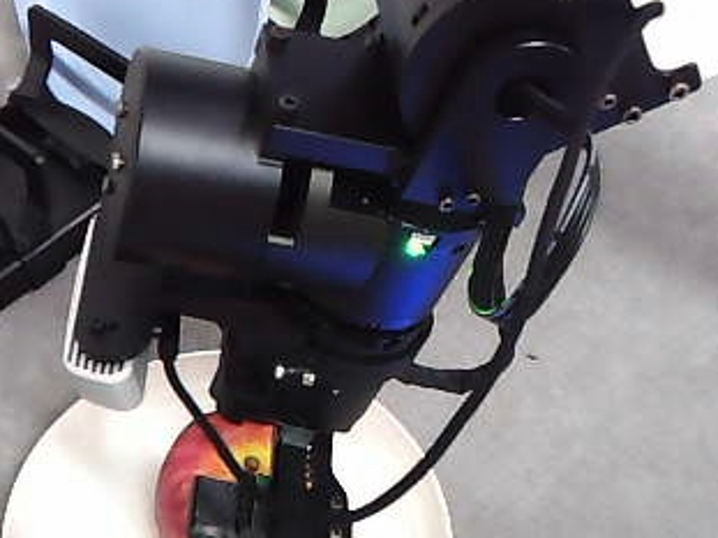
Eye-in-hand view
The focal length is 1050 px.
[request] Which of the spot at pixel (232, 185) or the apple @ (188, 486) is the shorter distance from the camera? Return JSON.
[reply] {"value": "spot at pixel (232, 185)"}
[request] ok so the spot at pixel (252, 430) and the spot at pixel (68, 483), which one is further away from the camera in this shot
Return JSON.
[reply] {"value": "spot at pixel (68, 483)"}
[request] What's the as-the-crow-flies distance from the spot at pixel (84, 273) to the apple @ (188, 486) (cm)? Return JSON.
[reply] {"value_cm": 12.3}
[request] How far into the scene is the spot at pixel (84, 273), counting from the camera (cm)? Return JSON.
[reply] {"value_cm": 35.0}
[request] Could you estimate how far the spot at pixel (375, 430) is from the camera (cm)? Return JSON.
[reply] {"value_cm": 52.5}
[request] Measured from the camera, is the spot at pixel (504, 17) farther than the spot at pixel (421, 218)? Return JSON.
[reply] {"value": false}
